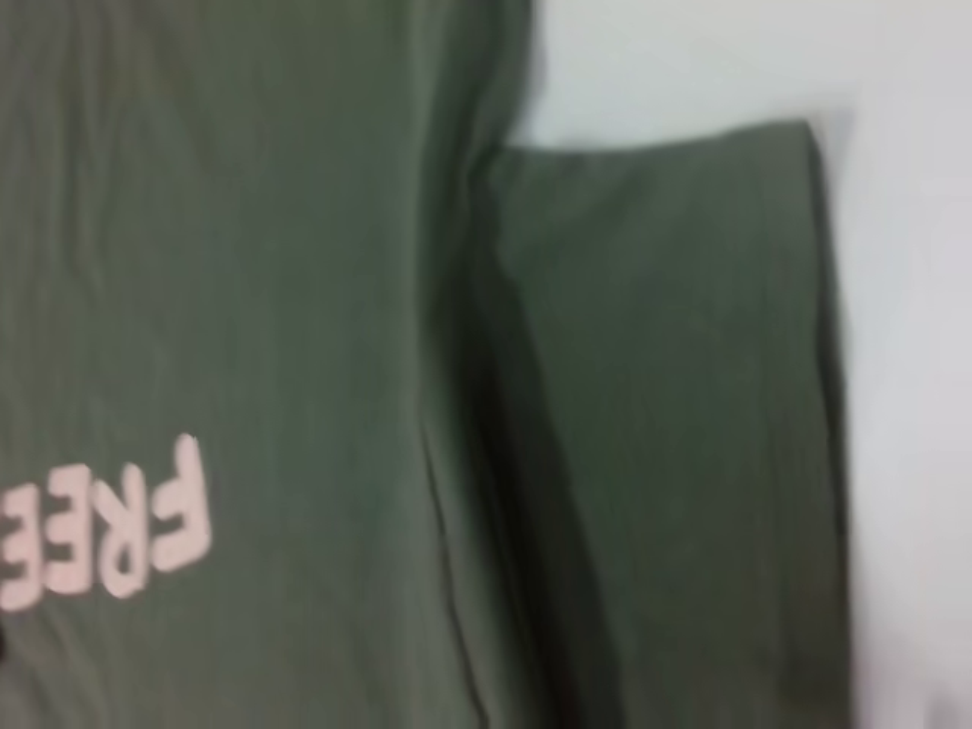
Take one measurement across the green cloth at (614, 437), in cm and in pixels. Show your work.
Real span: about 9.1 cm
Edge pixels: (493, 445), (837, 424)
Span in pixels = sqrt((837 - 493)^2 + (445 - 424)^2) = 345 px
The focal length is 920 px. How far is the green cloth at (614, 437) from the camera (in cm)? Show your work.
Distance from the camera = focal length * real span / span in pixels = 920 * 9.1 / 345 = 24.3 cm
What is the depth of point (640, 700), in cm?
23.0
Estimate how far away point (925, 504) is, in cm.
19.7
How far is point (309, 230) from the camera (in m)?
0.32
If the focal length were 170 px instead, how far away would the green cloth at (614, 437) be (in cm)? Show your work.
Distance from the camera = focal length * real span / span in pixels = 170 * 9.1 / 345 = 4.5 cm
